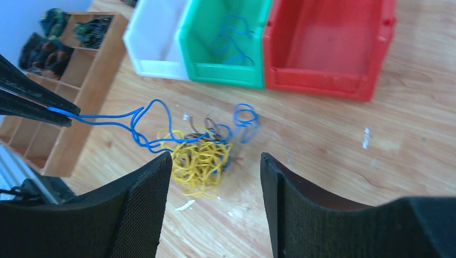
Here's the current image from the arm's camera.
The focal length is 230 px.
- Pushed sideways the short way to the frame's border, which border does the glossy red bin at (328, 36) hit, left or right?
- Right
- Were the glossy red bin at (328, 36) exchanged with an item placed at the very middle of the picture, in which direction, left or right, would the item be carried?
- Right
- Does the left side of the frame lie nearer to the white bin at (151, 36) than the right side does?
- Yes
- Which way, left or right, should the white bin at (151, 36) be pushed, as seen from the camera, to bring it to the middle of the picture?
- Right
